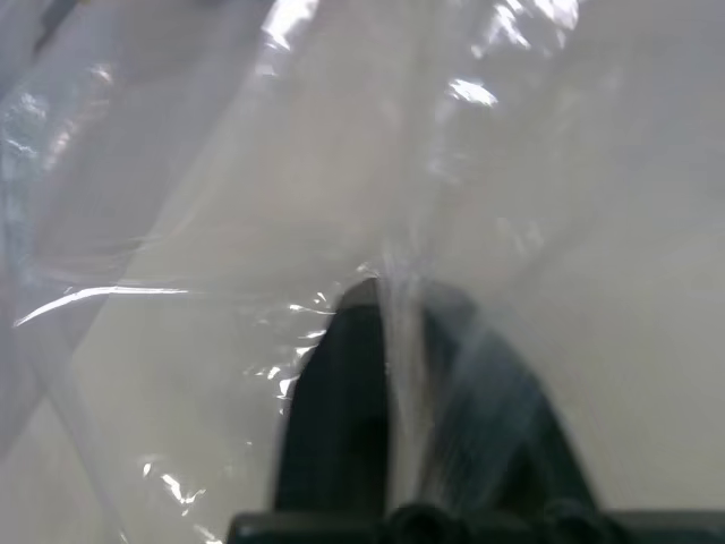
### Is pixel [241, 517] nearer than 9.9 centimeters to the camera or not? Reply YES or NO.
YES

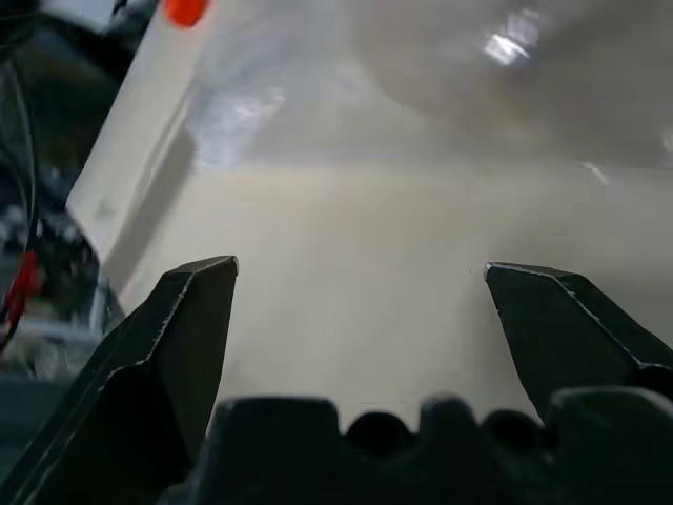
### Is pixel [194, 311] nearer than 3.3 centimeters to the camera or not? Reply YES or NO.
NO

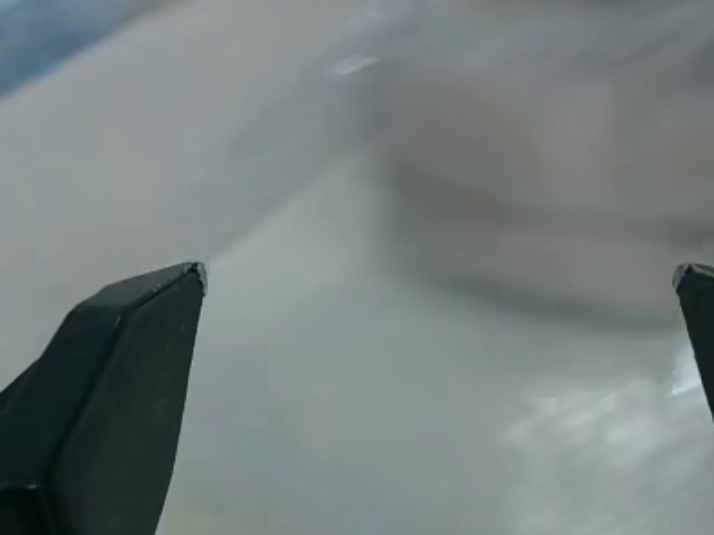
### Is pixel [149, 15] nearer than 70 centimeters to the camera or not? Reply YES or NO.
YES

